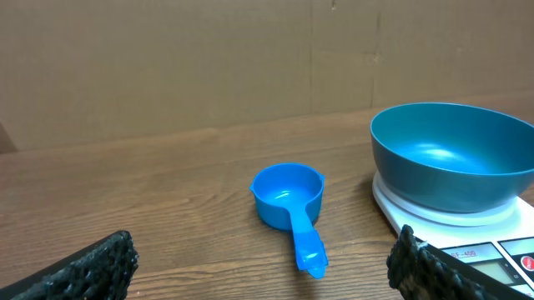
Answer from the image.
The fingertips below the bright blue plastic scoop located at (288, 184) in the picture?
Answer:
Yes
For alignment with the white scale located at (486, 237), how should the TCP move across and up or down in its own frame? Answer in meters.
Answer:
Right by 0.217 meters, down by 0.122 meters
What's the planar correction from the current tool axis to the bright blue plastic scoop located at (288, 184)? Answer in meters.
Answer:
Right by 0.028 meters, down by 0.132 meters
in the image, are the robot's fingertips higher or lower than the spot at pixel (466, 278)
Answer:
Higher
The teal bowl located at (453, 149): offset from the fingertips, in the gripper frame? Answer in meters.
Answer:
Right by 0.246 meters, down by 0.084 meters, forward by 0.251 meters
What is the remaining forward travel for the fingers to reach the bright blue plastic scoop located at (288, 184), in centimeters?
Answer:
24.1 centimeters
